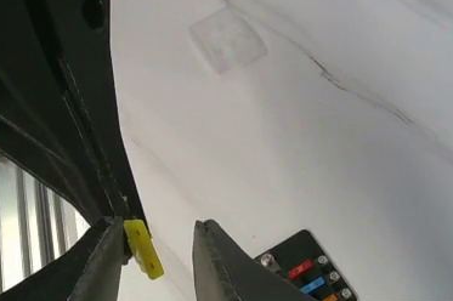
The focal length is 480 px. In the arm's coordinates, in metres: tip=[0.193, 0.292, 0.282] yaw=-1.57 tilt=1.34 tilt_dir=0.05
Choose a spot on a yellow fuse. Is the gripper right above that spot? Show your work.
Yellow fuse: at (140, 240)
Going straight down, the gripper lands at: (151, 232)
Gap right in the picture ≈ -0.003 m
Gap up in the picture ≈ -0.002 m
Picture right, in the arm's axes = (cos(yaw), sin(yaw)) = (cos(-1.57), sin(-1.57)) = (0.001, -1.000)
Picture up, in the arm's axes = (-sin(yaw), cos(yaw)) = (1.000, 0.001)
Move = gap right × picture right + gap up × picture up = -0.003 × (0.001, -1.000) + (-0.002) × (1.000, 0.001) = (-0.002, 0.003) m
Goal = tip + move = (0.193, 0.292) + (-0.002, 0.003) = (0.191, 0.295) m
Distance to move = √((-0.002)² + 0.003²) = 0.004 m
Lined up (within 0.02 m)? 0.004 < 0.02, so yes
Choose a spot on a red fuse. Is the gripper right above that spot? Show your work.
Red fuse: at (304, 265)
Going straight down, the gripper lands at: (151, 232)
Gap right in the picture ≈ 0.067 m
Gap up in the picture ≈ 0.047 m (measured parallel to the ground, though from here the point appears below the landing spot)
Picture right, in the arm's axes = (cos(yaw), sin(yaw)) = (cos(-1.57), sin(-1.57)) = (0.001, -1.000)
Picture up, in the arm's axes = (-sin(yaw), cos(yaw)) = (1.000, 0.001)
Move = gap right × picture right + gap up × picture up = 0.067 × (0.001, -1.000) + 0.047 × (1.000, 0.001) = (0.047, -0.067) m
Goal = tip + move = (0.193, 0.292) + (0.047, -0.067) = (0.240, 0.225) m
Distance to move = √(0.047² + (-0.067)²) = 0.082 m
Lined up (within 0.02 m)? 0.082 ≥ 0.02, so no
